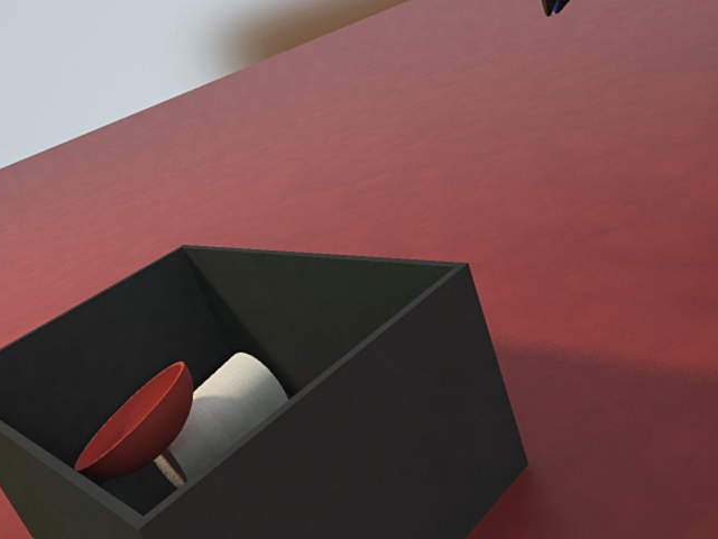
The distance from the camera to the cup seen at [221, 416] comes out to 63 centimeters.
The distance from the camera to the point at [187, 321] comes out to 77 centimeters.
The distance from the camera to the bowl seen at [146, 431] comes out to 53 centimeters.
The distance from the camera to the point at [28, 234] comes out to 211 centimeters.
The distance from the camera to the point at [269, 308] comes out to 69 centimeters.
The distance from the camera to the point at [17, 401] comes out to 65 centimeters.
